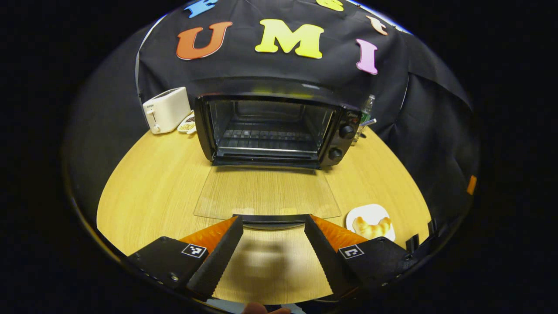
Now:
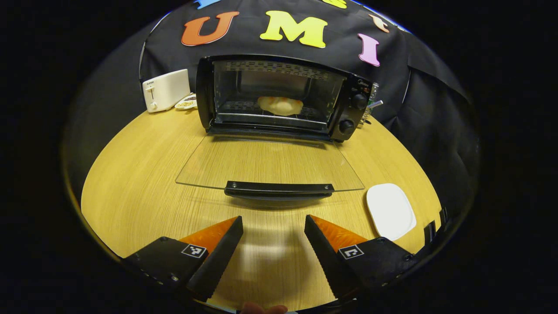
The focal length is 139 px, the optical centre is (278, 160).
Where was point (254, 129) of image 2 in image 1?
[251, 161]
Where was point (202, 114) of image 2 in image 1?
[205, 148]
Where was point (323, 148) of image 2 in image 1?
[313, 175]
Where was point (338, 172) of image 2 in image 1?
[324, 198]
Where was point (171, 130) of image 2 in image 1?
[178, 157]
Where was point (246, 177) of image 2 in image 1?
[246, 206]
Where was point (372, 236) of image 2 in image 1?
hidden
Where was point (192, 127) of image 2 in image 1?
[197, 155]
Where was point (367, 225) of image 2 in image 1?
hidden
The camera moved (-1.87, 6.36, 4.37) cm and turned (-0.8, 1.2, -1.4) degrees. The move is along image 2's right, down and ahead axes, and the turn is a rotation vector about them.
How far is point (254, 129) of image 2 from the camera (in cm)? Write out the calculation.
In image 1: (251, 161)
Lens distortion: too large to triangulate
Estimated depth ≈ 25.8 cm
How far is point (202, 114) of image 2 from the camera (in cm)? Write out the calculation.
In image 1: (205, 148)
Lens distortion: too large to triangulate
Estimated depth ≈ 22.6 cm
